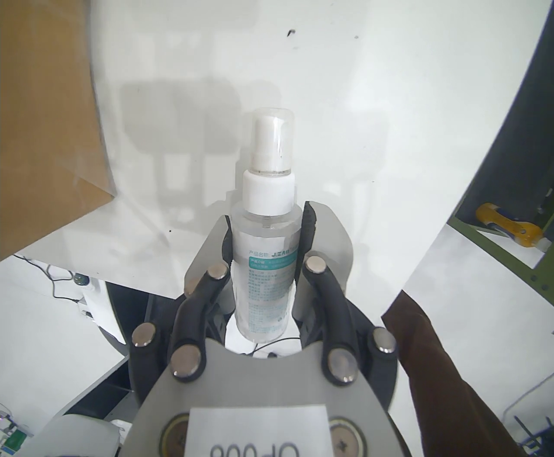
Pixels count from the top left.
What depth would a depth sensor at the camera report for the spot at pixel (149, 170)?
about 144 millimeters

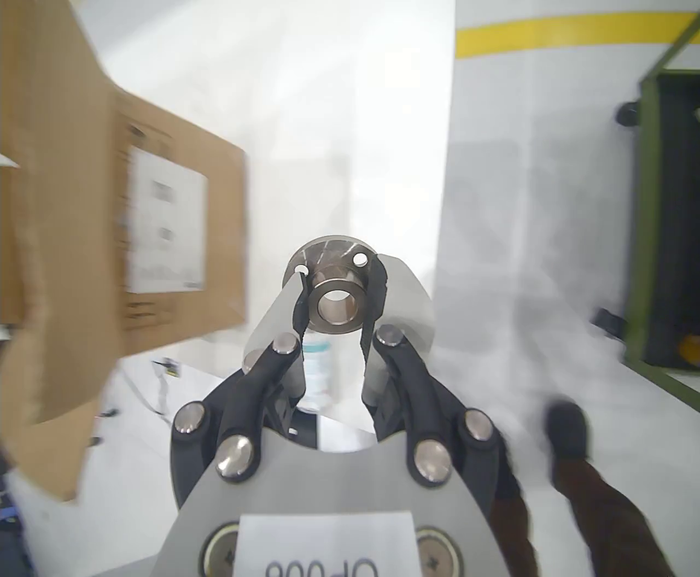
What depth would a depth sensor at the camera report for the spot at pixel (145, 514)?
about 1612 millimeters

